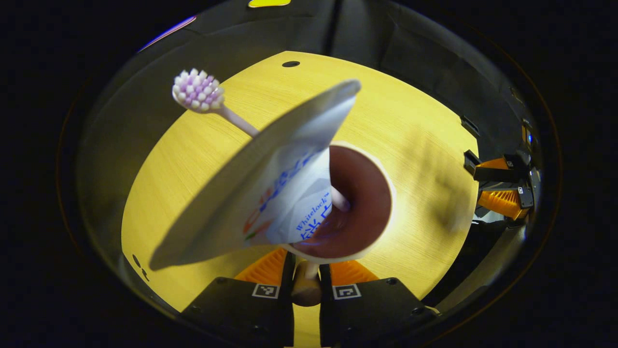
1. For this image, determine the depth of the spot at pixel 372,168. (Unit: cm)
About 8.8 cm
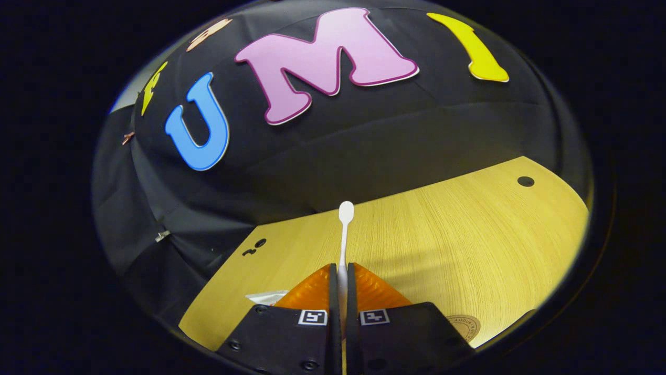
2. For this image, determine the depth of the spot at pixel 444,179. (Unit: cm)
About 38.4 cm
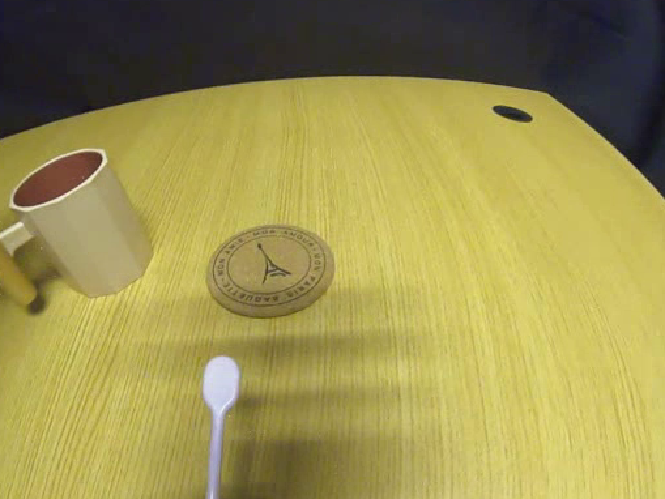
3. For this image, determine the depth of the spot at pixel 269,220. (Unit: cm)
About 33.9 cm
